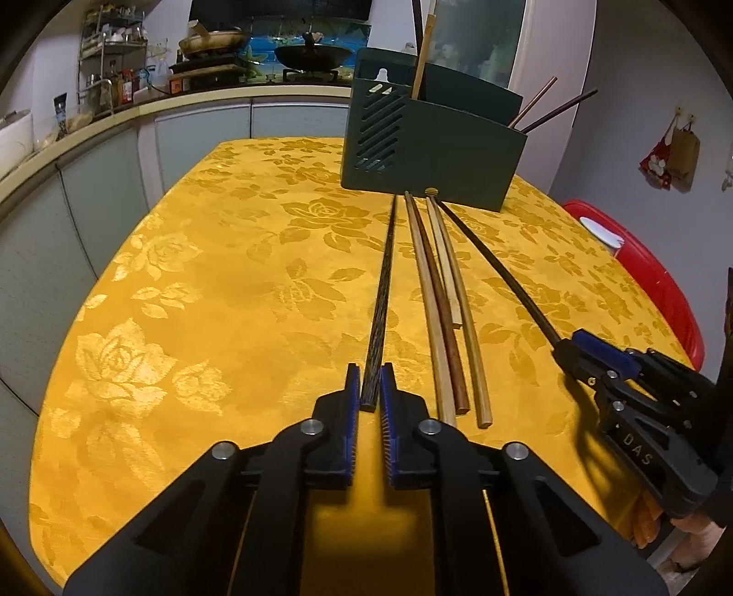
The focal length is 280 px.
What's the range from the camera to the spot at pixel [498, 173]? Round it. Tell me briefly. Its depth is about 0.29 meters.
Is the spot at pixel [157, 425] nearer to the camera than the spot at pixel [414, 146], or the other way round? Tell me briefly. Looks like the spot at pixel [157, 425].
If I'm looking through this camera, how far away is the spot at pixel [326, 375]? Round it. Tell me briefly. Its depth is about 0.13 meters.
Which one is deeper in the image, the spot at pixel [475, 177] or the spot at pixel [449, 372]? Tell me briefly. The spot at pixel [475, 177] is the farther one.
